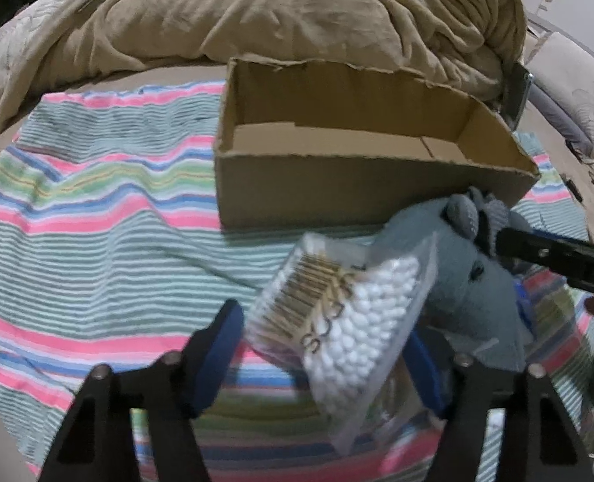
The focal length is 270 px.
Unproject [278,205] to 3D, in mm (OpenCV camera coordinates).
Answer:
(-11, -20, 150)

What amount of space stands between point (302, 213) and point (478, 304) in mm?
110

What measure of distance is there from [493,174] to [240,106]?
205mm

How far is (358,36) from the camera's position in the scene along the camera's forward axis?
334mm

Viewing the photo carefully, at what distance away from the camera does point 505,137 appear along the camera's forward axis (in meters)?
0.189

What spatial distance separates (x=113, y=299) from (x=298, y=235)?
0.126 metres

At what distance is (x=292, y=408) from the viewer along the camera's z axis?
0.375ft

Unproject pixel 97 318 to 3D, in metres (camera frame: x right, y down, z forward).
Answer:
(-0.130, 0.050, 0.133)

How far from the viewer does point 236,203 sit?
145 millimetres

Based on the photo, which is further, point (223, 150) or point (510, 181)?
point (510, 181)

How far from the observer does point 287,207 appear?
0.502 ft

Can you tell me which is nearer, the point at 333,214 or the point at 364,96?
the point at 333,214

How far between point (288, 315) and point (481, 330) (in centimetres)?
9.2

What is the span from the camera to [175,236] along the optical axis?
5.88 inches

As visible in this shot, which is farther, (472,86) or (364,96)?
(472,86)

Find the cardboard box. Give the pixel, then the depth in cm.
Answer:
(318, 191), 14.4 cm

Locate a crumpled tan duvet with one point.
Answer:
[274,8]

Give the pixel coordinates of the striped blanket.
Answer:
[99,235]

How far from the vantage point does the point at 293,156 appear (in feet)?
0.385

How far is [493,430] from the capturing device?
0.093m
